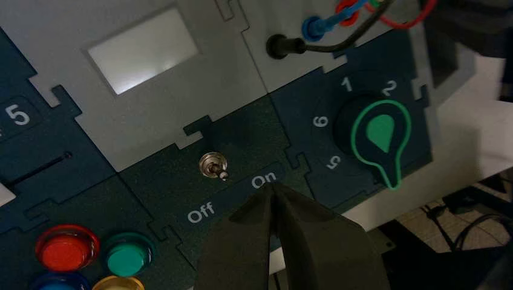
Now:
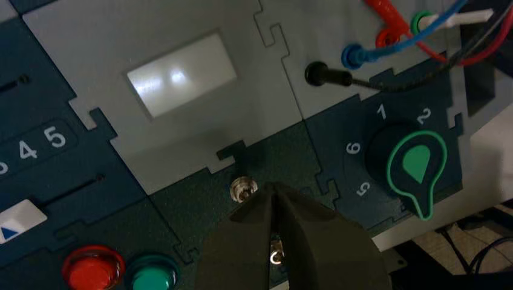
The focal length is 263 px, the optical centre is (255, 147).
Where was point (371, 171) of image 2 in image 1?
[340, 144]
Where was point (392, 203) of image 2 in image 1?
[364, 176]
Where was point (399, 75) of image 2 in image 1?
[361, 46]
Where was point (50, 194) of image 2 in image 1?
[17, 173]
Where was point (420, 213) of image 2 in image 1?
[388, 183]
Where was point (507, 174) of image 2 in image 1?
[486, 152]
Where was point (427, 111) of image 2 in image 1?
[392, 83]
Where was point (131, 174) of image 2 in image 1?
[99, 151]
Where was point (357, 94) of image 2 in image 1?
[320, 66]
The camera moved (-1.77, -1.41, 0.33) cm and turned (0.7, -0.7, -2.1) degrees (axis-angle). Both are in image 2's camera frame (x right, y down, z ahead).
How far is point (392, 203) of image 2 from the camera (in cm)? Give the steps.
Match in image 1: (364, 176)
Lens distortion: small
Without the rotation = (364, 176) rotated by (-0.7, 0.7, 2.1) degrees = (367, 183)
Shift in x = 367 - 392 = -25 px
Pixels from centre = 367 - 255 = 112 px
Depth = (focal length × move right - pixels from centre × move ahead) / shift = (263 × (-1.77) - 112 × 0.33) / (-25) = (-465.51 - 36.96) / (-25) = -502.47 / (-25) = 20.1 cm
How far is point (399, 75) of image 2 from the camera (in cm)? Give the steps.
Match in image 1: (361, 46)
Lens distortion: small
Without the rotation = (361, 46) rotated by (-0.7, 0.7, 2.1) degrees = (368, 53)
Shift in x = 368 - 399 = -31 px
Pixels from centre = 368 - 255 = 113 px
Depth = (focal length × move right - pixels from centre × move ahead) / shift = (263 × (-1.77) - 113 × 0.33) / (-31) = (-465.51 - 37.29) / (-31) = -502.8 / (-31) = 16.2 cm
